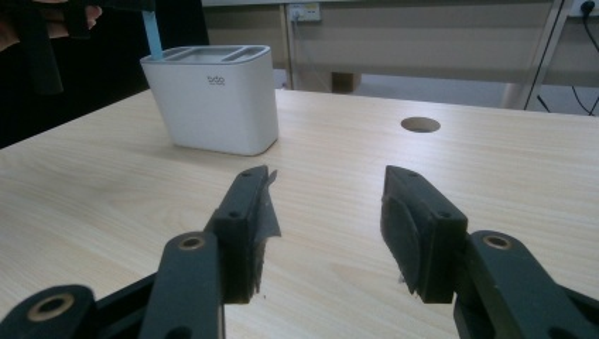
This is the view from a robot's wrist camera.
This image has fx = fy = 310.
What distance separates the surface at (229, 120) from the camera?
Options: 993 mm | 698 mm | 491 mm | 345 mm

345 mm

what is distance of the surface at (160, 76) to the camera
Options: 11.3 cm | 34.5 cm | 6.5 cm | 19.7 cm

34.5 cm

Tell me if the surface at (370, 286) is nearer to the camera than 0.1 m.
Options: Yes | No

No

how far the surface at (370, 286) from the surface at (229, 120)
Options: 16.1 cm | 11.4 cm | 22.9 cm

22.9 cm

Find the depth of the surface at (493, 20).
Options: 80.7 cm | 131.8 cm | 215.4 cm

131.8 cm

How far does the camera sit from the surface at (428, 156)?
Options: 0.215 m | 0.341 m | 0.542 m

0.341 m

